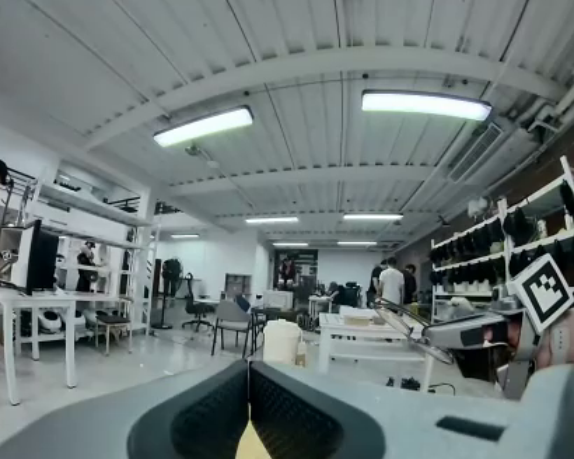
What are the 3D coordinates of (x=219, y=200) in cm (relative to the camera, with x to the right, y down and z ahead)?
(-151.3, -67.9, 462.7)

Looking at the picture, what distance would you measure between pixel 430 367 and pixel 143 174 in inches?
179.22

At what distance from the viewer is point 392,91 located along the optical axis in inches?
62.79

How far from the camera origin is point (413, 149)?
282.3 cm

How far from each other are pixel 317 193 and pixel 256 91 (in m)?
2.568

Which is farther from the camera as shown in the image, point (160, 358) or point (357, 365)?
point (357, 365)

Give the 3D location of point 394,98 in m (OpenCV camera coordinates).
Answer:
(0.916, -1.094, 1.621)

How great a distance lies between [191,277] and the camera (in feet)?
12.244

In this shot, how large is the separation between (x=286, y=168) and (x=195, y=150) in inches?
62.37

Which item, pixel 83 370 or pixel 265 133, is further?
pixel 265 133

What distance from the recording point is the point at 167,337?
8.755ft

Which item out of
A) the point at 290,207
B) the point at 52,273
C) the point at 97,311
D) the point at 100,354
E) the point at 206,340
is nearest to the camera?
the point at 52,273

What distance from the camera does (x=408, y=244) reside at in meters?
5.042

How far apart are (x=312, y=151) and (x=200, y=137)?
5.198ft

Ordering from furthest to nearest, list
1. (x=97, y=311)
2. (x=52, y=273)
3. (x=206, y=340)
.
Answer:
(x=206, y=340), (x=97, y=311), (x=52, y=273)

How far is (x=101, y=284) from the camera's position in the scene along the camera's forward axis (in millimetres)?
4010

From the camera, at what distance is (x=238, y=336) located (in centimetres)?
333.3

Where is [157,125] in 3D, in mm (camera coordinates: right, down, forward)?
(-1597, -1415, 2312)

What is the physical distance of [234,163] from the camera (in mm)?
3337

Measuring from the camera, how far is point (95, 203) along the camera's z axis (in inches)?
80.61

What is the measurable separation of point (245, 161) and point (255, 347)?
9.408 feet

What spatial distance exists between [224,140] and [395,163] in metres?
2.558

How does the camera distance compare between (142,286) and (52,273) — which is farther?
(142,286)
